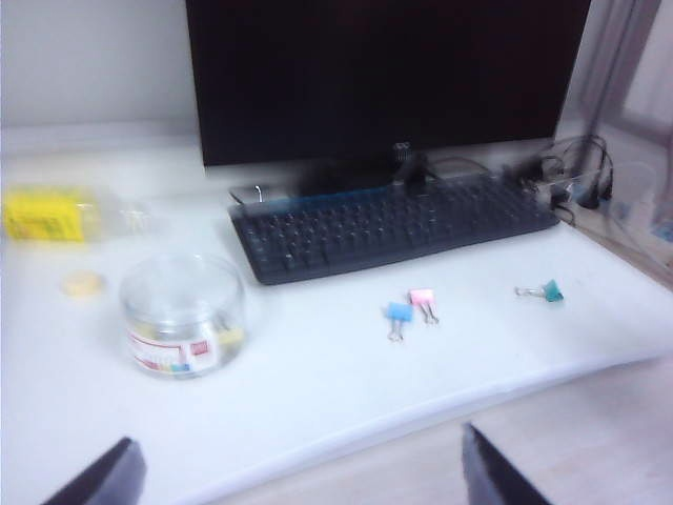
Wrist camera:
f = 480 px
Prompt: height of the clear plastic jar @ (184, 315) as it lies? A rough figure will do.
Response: 6 cm

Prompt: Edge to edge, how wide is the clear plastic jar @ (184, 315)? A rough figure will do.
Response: 9 cm

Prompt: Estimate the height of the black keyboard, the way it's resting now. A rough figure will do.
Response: 3 cm

